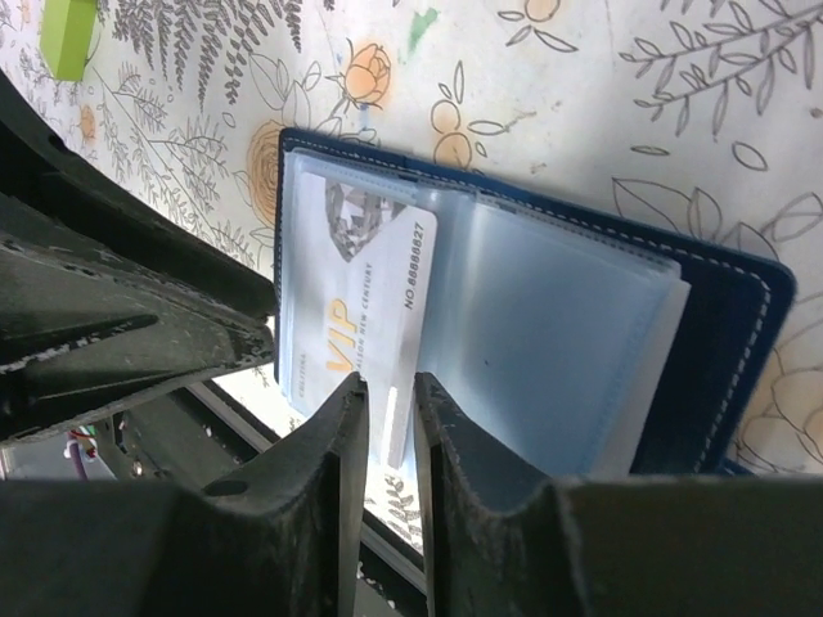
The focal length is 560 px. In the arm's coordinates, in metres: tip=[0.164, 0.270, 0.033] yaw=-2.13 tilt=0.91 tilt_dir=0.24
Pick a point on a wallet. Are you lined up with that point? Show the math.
Wallet: pixel (594, 333)
Spot straight below the gripper: (424, 368)
Error right in the image: about 0.049 m
Error up in the image: about 0.021 m
Image right, in the arm's axes = (cos(yaw), sin(yaw)) = (cos(-2.13), sin(-2.13)) = (-0.531, -0.848)
Image up, in the arm's axes = (-sin(yaw), cos(yaw)) = (0.848, -0.531)
Move = error right * image right + error up * image up = 0.049 * (-0.531, -0.848) + 0.021 * (0.848, -0.531) = (-0.008, -0.053) m
New position = tip + move = (0.164, 0.270) + (-0.008, -0.053) = (0.156, 0.217) m
Length of the move = sqrt((-0.008)^2 + (-0.053)^2) = 0.054 m
Lined up (within 0.02 m)? 0.054 >= 0.02, so no
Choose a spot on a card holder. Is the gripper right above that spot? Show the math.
Card holder: pixel (742, 286)
Spot straight below the gripper: (424, 368)
Error right in the image: about 0.073 m
Error up in the image: about 0.033 m
Image right, in the arm's axes = (cos(yaw), sin(yaw)) = (cos(-2.13), sin(-2.13)) = (-0.531, -0.848)
Image up, in the arm's axes = (-sin(yaw), cos(yaw)) = (0.848, -0.531)
Move = error right * image right + error up * image up = 0.073 * (-0.531, -0.848) + 0.033 * (0.848, -0.531) = (-0.011, -0.079) m
New position = tip + move = (0.164, 0.270) + (-0.011, -0.079) = (0.153, 0.191) m
Length of the move = sqrt((-0.011)^2 + (-0.079)^2) = 0.080 m
Lined up (within 0.02 m)? 0.080 >= 0.02, so no
